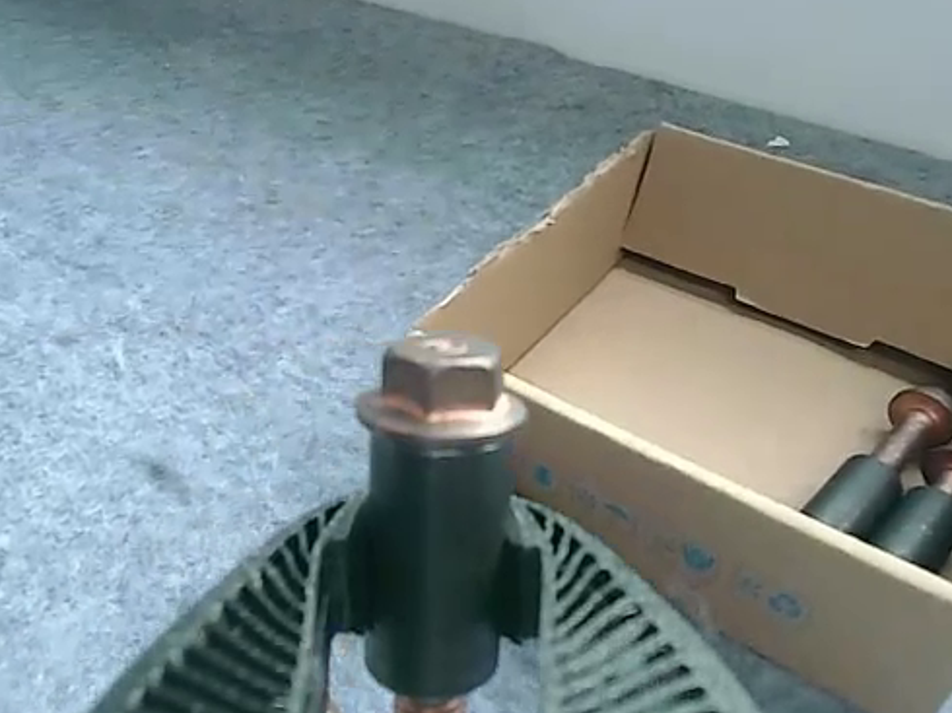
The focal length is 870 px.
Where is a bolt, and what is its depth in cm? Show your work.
Pixel: (921, 412)
Endpoints: (895, 397), (926, 449)
Size in pixels = sqrt((926 - 895)^2 + (449 - 397)^2) = 61 px
Real size: about 1.8 cm
Depth = focal length * real size / size in pixels = 870 * 1.8 / 61 = 25.7 cm
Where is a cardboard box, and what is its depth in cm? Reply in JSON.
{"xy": [710, 325], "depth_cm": 32.0}
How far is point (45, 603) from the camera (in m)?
0.232
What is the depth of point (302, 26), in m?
0.544
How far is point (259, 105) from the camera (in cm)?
46.1
